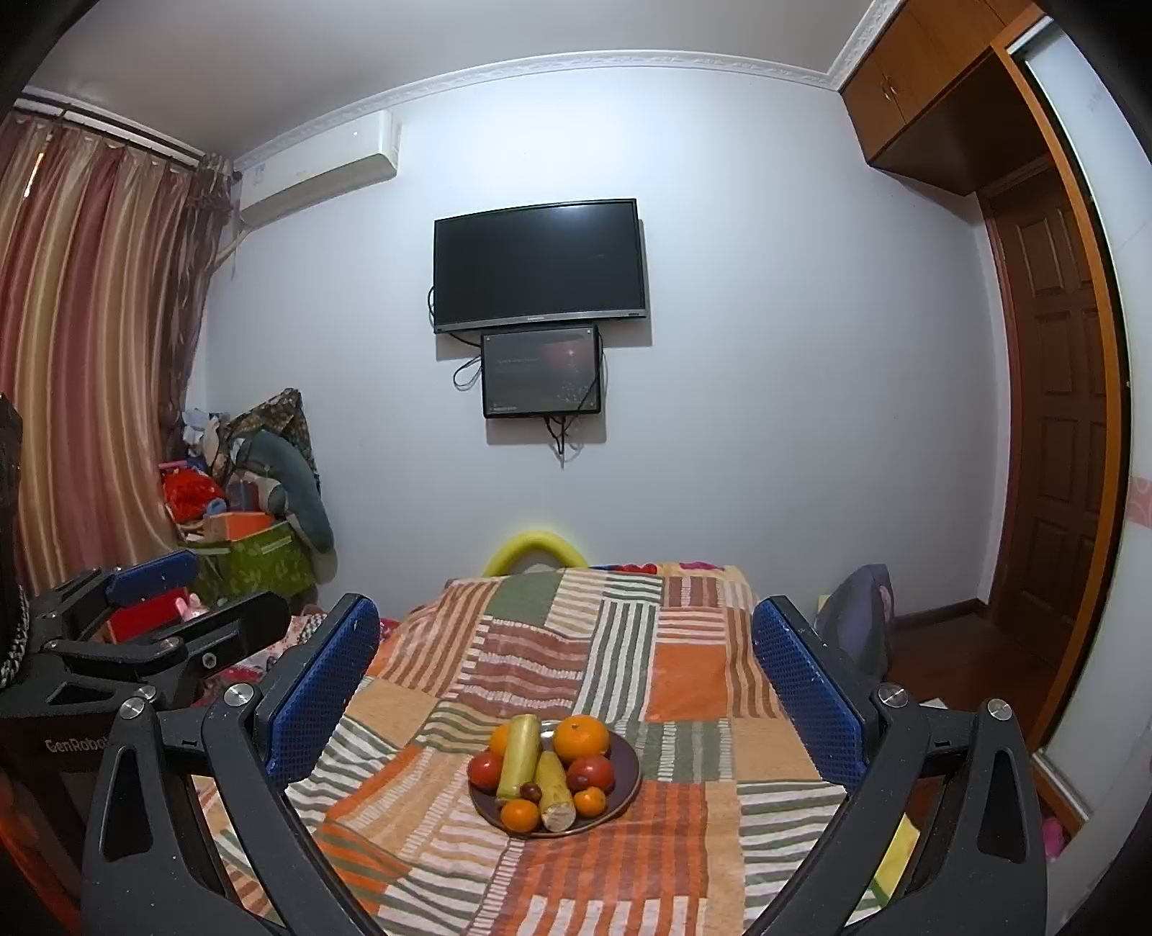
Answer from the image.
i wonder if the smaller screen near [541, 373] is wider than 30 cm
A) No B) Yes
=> B
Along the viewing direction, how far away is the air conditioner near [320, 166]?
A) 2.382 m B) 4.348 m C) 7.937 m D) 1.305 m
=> D
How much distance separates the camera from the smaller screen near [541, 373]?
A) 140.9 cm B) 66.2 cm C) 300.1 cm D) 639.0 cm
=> A
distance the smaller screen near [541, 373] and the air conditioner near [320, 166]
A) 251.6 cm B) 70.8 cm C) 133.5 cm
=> C
